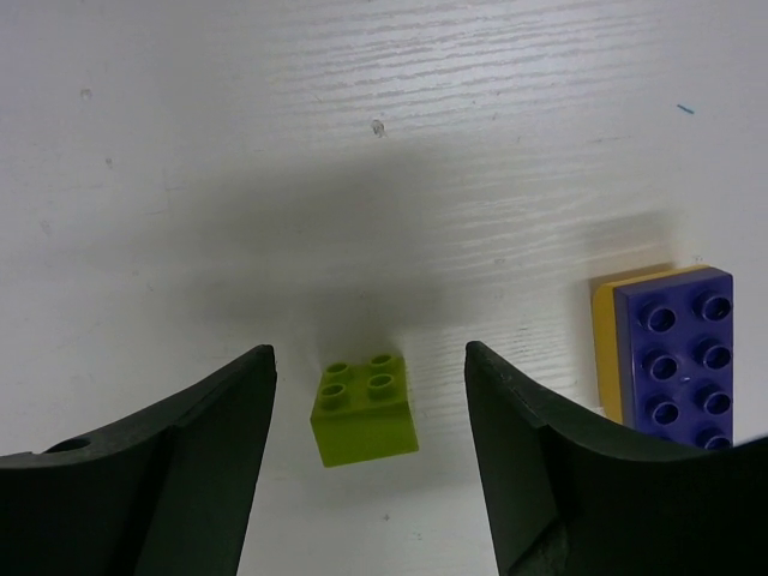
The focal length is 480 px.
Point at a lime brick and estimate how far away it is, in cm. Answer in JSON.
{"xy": [364, 408], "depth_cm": 14.6}
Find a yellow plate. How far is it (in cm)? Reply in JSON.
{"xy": [605, 348], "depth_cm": 16.5}
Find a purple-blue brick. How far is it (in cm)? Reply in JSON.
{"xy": [675, 348], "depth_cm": 14.4}
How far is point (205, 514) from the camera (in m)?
0.091
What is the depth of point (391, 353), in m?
0.174
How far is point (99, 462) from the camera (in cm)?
6.0
